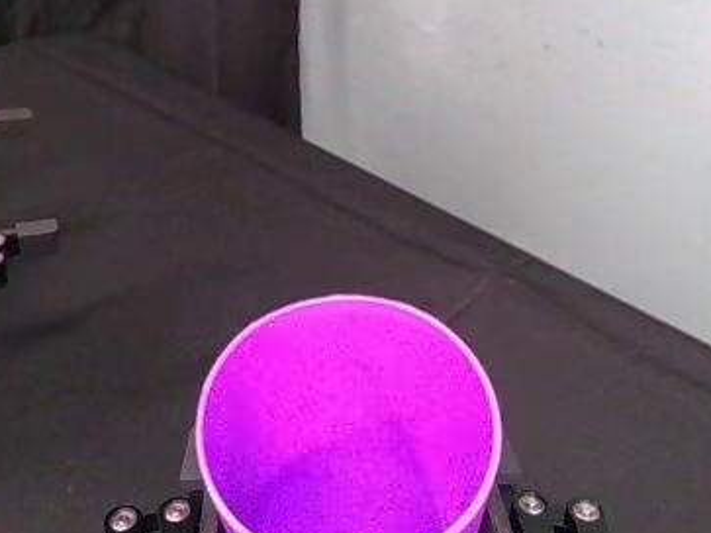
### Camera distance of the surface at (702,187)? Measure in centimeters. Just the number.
67.9

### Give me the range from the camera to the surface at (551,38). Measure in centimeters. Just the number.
72.4

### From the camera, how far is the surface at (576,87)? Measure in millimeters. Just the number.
727

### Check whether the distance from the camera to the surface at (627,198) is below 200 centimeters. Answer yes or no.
yes

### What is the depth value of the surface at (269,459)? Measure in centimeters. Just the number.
18.5

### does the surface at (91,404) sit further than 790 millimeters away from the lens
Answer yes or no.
no

